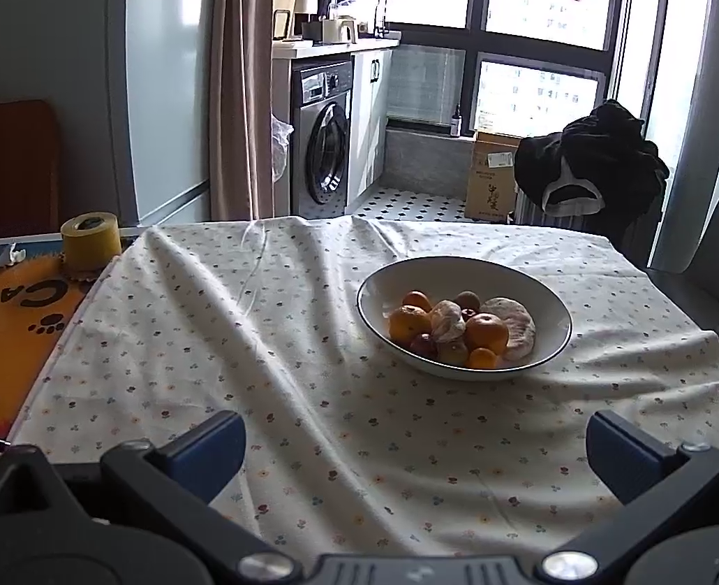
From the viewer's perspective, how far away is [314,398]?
0.43 meters

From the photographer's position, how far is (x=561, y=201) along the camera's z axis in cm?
140.5

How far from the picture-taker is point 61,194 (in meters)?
1.12

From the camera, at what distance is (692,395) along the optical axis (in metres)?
0.43

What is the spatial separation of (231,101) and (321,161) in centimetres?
81.0

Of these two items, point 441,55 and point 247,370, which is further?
point 441,55

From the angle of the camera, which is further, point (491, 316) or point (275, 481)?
point (491, 316)

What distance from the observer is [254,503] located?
33.2 cm

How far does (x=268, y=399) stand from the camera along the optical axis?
41.6 centimetres

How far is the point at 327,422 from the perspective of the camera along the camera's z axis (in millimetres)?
406

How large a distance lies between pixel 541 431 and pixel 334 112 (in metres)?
1.97

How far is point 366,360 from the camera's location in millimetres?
476

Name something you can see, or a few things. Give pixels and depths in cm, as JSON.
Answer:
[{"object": "yellow tape roll", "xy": [89, 241], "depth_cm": 59.8}, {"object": "pale pink oblong fruit", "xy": [514, 318], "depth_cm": 50.0}, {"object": "white bowl", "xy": [546, 300], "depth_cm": 51.8}, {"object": "flowered tablecloth", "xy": [312, 384], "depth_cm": 44.5}]

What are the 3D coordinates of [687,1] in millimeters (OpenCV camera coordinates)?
(1190, -1099, 1423)

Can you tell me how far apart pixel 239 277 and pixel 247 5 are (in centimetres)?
102.5

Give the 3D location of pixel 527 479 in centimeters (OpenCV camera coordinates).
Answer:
(12.3, 14.0, 35.5)

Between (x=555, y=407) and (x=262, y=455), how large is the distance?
9.85 inches

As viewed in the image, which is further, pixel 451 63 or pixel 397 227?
pixel 451 63
